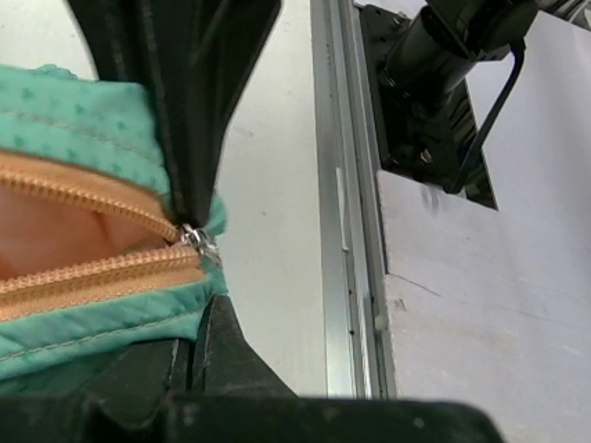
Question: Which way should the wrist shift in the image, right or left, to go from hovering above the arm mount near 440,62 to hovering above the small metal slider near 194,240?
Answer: left

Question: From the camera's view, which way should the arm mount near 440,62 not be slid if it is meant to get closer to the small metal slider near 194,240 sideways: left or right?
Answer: right

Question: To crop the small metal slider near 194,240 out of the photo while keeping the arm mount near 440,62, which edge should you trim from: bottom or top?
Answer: bottom

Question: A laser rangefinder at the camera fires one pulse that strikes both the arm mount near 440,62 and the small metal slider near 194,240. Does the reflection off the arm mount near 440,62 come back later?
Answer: yes

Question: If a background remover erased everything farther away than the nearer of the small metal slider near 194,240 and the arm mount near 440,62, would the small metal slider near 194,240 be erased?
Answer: no

